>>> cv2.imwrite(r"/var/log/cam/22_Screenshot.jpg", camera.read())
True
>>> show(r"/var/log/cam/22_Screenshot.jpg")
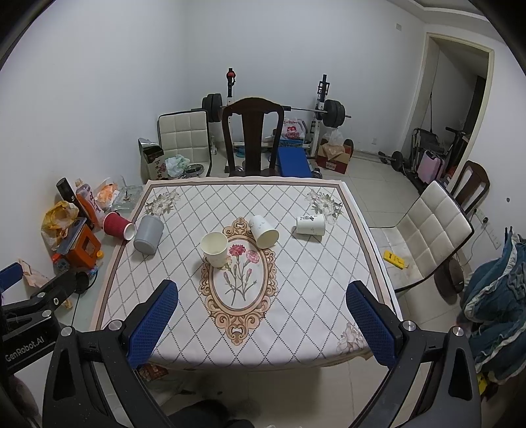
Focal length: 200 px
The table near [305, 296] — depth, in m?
0.514 meters

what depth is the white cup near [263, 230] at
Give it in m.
0.576 meters

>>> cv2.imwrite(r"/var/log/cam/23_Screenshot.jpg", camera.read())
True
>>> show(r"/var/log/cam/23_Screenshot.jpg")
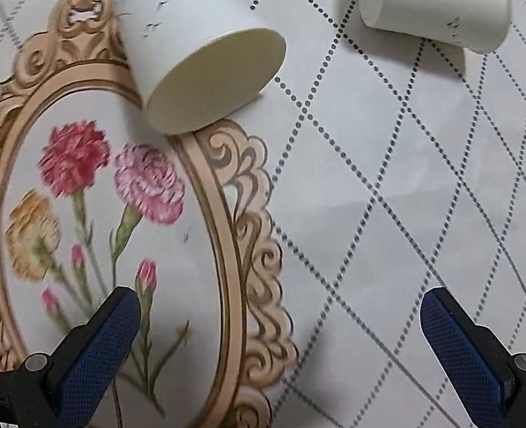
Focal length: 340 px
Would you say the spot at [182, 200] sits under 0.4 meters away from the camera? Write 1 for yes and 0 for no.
1

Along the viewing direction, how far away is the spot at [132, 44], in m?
0.127 meters

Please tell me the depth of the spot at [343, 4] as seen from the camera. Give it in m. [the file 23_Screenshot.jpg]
0.190 meters

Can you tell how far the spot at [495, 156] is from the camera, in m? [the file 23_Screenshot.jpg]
0.201 meters

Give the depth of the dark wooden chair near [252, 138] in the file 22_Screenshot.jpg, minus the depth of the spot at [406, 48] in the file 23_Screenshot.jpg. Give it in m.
1.124 meters

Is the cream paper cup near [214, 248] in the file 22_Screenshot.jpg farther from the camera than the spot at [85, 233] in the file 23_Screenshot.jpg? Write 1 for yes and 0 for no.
1

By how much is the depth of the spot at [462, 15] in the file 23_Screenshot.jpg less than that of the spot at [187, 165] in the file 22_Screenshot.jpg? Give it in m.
1.266 meters

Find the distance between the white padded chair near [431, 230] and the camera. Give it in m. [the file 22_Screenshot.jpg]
0.822 meters

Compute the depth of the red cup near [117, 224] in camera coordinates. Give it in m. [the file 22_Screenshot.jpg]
0.570 meters

